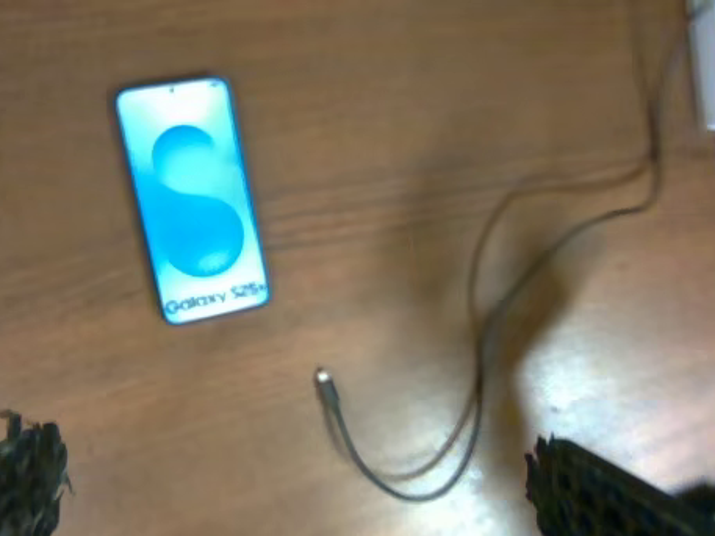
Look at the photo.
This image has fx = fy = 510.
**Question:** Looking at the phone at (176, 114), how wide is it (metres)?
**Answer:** Just about 0.074 m.

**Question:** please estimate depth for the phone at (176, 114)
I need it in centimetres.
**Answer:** Estimated at 33.5 cm.

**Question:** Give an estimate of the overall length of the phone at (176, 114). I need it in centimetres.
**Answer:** Around 15.7 cm, longest side.

